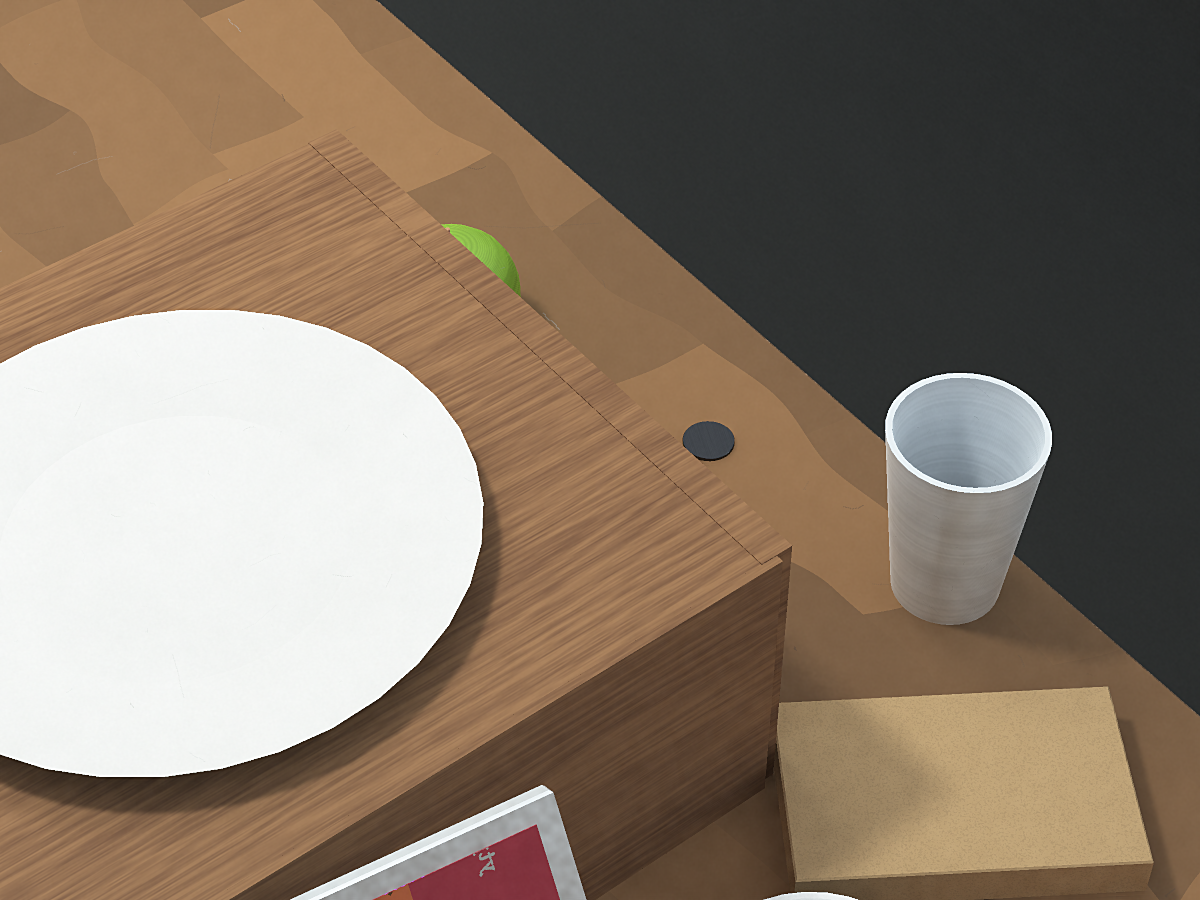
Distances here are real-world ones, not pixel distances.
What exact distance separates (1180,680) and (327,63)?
651 mm

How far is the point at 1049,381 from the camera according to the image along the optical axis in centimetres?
150.7

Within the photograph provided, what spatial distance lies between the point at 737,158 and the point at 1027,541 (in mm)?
331

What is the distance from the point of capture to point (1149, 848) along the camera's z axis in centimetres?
100.2

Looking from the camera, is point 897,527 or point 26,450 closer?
point 26,450

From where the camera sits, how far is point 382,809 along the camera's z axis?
2.836 ft

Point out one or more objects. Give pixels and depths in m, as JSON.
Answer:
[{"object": "coin", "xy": [709, 440], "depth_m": 1.187}, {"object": "plate", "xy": [217, 539], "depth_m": 0.943}]

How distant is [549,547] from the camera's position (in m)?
0.945

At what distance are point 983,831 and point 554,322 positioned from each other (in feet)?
1.226

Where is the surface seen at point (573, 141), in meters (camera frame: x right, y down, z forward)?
(-0.020, -0.237, 1.876)

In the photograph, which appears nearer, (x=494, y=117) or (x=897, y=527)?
(x=897, y=527)

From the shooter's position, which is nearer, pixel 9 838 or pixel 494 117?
pixel 9 838

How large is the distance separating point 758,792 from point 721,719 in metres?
0.075

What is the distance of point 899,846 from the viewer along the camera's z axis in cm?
100.3

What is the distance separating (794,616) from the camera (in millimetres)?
1114

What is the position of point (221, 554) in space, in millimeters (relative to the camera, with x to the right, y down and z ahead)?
(-145, 40, 938)

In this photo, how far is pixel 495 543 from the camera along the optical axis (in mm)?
947

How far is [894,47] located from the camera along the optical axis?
148.2 cm
